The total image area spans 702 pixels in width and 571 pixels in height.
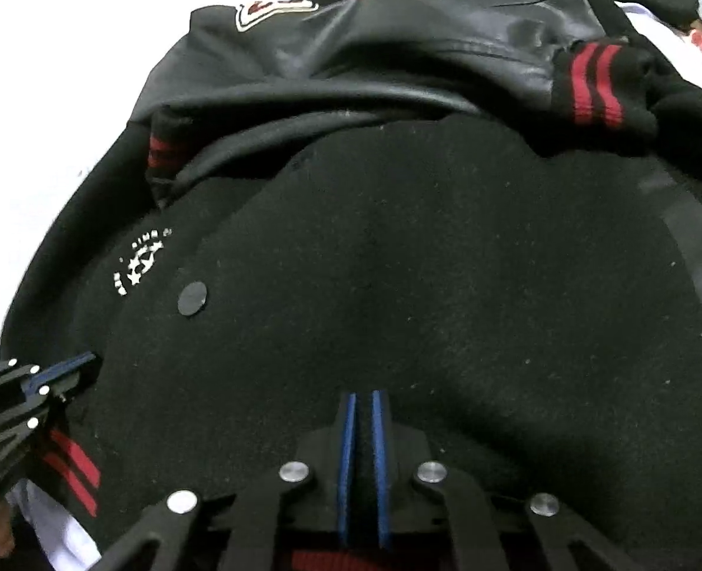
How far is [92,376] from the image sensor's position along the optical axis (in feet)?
0.62

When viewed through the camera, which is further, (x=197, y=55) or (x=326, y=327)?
(x=197, y=55)

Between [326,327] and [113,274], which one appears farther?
[113,274]

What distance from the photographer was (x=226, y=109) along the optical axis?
0.806ft

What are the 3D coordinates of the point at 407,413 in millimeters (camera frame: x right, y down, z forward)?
(16, 37, 100)

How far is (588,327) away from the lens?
0.344ft

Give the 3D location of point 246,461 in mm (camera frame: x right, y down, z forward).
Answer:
(-34, 56, 103)

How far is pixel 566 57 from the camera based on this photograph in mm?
166

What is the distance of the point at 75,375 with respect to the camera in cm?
17.7

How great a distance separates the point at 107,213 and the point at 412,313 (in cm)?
28.7

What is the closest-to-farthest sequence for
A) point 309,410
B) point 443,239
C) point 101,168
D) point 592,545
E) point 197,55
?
point 592,545 → point 309,410 → point 443,239 → point 101,168 → point 197,55

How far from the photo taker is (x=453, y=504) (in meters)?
0.06

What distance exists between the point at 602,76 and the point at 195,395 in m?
0.26

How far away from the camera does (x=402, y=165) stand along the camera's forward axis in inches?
6.47

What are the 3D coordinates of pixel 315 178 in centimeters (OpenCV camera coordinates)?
(-1.9, -5.5, 17.9)

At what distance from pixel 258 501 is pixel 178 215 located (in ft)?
0.77

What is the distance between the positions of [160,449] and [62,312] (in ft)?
0.70

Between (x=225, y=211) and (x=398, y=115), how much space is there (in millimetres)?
127

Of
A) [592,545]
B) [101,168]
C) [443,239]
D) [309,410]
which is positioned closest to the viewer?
[592,545]

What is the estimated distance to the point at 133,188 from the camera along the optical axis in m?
0.27

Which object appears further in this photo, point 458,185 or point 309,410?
point 458,185

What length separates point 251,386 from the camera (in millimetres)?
115
